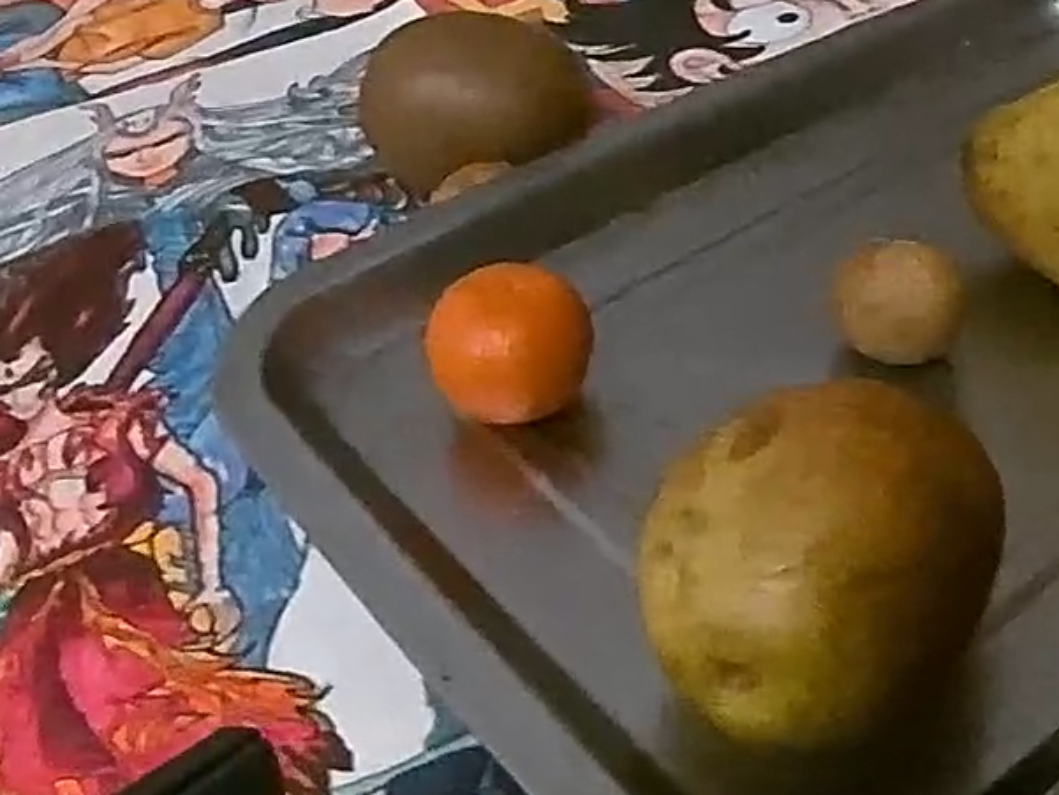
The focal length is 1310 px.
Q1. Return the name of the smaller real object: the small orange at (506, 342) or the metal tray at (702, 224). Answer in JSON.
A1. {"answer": "small orange"}

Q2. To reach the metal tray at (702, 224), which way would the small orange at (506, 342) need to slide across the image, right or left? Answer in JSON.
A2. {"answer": "right"}

